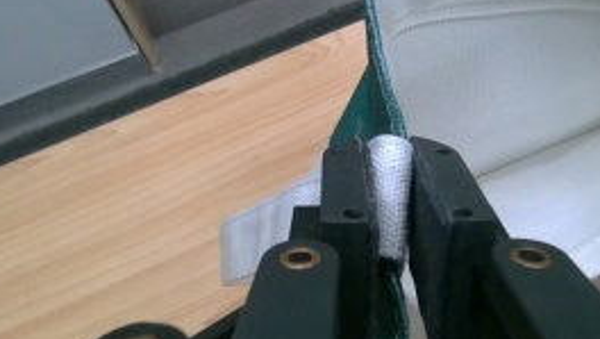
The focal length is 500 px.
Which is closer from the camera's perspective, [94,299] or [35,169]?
[94,299]

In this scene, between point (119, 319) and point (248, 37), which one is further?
point (248, 37)

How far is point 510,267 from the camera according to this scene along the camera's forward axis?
0.215 ft

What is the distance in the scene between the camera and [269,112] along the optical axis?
1.132 ft

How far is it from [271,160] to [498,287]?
257mm

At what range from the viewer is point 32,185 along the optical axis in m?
0.35

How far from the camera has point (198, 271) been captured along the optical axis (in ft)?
0.92

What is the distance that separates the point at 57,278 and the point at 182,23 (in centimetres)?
136.3

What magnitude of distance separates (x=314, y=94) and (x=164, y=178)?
0.12 m

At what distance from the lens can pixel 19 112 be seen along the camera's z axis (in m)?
1.36

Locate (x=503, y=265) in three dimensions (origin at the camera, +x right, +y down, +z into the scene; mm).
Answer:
(28, 13, 66)

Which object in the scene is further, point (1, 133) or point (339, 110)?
point (1, 133)

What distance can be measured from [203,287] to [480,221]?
22.1cm

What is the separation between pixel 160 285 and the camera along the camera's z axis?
27.9cm

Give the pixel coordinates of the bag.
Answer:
(580, 51)

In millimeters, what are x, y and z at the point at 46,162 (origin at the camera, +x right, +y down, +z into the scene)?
(-178, -5, 361)

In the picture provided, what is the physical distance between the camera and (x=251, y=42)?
4.657 feet

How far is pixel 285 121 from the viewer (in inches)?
13.21
